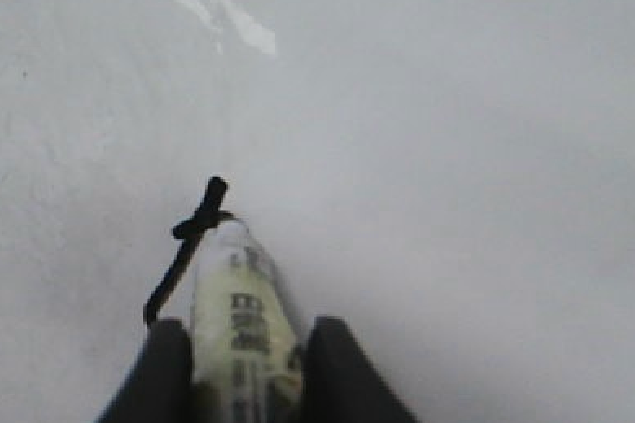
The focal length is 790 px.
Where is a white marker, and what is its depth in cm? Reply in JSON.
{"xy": [246, 352], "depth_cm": 10.1}
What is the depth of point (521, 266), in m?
0.158
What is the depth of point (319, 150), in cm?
17.8
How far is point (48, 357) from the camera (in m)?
0.222
